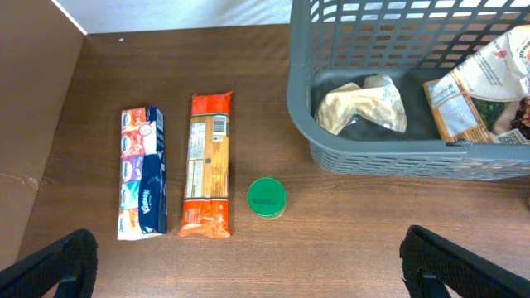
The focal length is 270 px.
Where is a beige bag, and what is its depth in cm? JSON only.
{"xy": [360, 103], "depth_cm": 49.2}
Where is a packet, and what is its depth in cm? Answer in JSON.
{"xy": [207, 166], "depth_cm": 53.7}
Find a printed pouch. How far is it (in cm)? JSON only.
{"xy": [476, 86], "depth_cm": 43.8}
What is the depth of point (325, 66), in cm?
55.9
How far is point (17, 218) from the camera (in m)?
0.547
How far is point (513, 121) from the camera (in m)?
0.398
